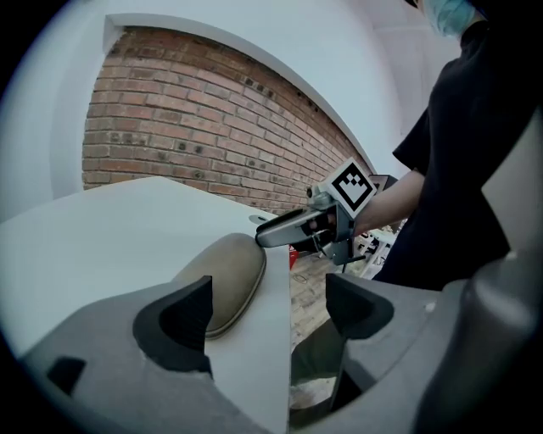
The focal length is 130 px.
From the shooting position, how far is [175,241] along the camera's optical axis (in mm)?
195

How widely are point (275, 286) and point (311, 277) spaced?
1.34 metres

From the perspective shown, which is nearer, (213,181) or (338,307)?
(338,307)

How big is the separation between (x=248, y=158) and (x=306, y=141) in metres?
0.47

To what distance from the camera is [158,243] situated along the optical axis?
17.3cm

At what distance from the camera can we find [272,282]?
0.19 metres

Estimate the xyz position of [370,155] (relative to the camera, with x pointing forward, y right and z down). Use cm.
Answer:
(123.6, 118.7, -72.4)

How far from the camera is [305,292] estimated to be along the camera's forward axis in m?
1.09

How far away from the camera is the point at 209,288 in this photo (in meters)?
0.09

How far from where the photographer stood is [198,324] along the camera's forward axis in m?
0.07

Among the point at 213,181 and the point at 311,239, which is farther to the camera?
the point at 213,181

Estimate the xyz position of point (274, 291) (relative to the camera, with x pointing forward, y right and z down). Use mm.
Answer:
(171, 4, 111)

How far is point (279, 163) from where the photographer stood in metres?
0.80

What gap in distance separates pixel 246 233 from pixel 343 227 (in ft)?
0.69

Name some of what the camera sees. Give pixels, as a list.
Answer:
- case (222,280)

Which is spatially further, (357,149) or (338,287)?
(357,149)

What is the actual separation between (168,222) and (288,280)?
0.27 meters

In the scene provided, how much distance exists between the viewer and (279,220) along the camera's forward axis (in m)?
0.21
